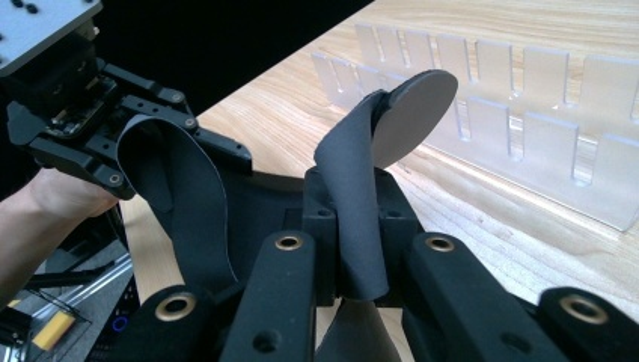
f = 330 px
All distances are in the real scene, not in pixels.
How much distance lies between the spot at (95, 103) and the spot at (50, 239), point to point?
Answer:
Roughly 0.15 m.
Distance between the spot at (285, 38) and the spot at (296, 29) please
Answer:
The distance is about 0.04 m.
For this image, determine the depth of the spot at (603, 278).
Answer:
Roughly 0.18 m from the viewpoint.
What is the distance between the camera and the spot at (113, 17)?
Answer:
About 0.66 m.
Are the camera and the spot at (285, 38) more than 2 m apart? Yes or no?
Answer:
no
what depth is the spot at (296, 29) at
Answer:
Somewhere near 0.85 m.
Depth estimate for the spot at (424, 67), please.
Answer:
I'd say 0.31 m.
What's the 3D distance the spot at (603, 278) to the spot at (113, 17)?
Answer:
Close to 0.84 m.
